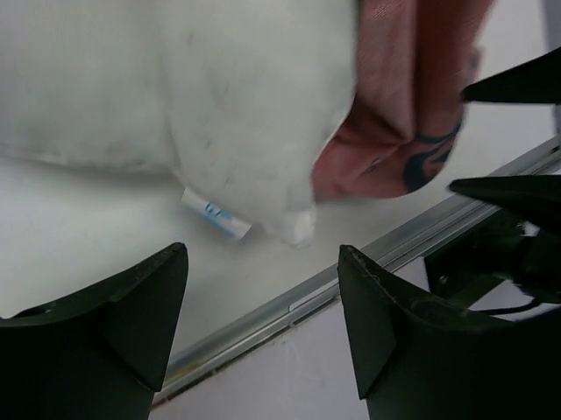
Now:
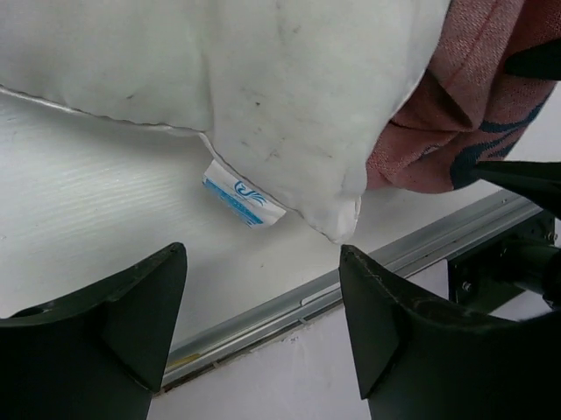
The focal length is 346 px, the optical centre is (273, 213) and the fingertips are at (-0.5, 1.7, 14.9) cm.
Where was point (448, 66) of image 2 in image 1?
[369, 94]
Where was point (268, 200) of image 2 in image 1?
[234, 217]
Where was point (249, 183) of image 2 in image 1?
[215, 205]
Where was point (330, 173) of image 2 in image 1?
[277, 191]
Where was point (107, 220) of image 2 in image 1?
[104, 247]
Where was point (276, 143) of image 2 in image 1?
[229, 171]
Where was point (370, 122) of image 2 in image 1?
[302, 148]
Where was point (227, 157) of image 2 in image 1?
[194, 186]
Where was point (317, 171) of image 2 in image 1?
[266, 190]
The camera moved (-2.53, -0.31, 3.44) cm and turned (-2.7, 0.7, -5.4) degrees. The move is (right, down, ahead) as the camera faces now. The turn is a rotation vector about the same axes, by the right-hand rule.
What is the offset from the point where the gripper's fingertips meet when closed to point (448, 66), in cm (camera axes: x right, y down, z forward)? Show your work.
Match in image 1: (369, 94)
Lens distortion: small
With the camera's turn undone = (369, 94) rotated by (2.7, -0.7, 5.4) degrees = (378, 86)
Shift in x = 378 - 448 = -70 px
Pixels from centre = 378 - 273 = 105 px
Depth = (focal length · move right - pixels from centre · move ahead) / shift = (346 · (-2.53) - 105 · 3.44) / (-70) = (-875.38 - 361.2) / (-70) = -1236.58 / (-70) = 17.7 cm
Right of the camera ≈ 9.1 cm
Down from the camera ≈ -7.7 cm
Offset = (right, down, depth) - fingertips = (9.1, -7.7, 17.7) - (-0.5, 1.7, 14.9) = (9.6, -9.4, 2.8) cm
Between the fingers? no
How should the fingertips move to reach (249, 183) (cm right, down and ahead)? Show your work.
Match in image 1: (215, 205)
Lens distortion: small
With the camera's turn undone = (215, 205) rotated by (2.7, -0.7, 5.4) degrees = (212, 183)
Shift in x = 212 - 249 = -37 px
Pixels from centre = 212 - 273 = -61 px
Depth = (focal length · move right - pixels from centre · move ahead) / shift = (346 · (-2.53) - (-61) · 3.44) / (-37) = (-875.38 - (-209.84)) / (-37) = -665.54 / (-37) = 18.0 cm
Right of the camera = (x - centre x) · depth / focal length = (249 - 273) · 18.0 / 346 = -1.2 cm
Down from the camera = (y - centre y) · depth / focal length = (183 - 213) · 18.0 / 346 = -1.6 cm
Offset = (right, down, depth) - fingertips = (-1.2, -1.6, 18.0) - (-0.5, 1.7, 14.9) = (-0.7, -3.3, 3.1) cm
Between the fingers? no
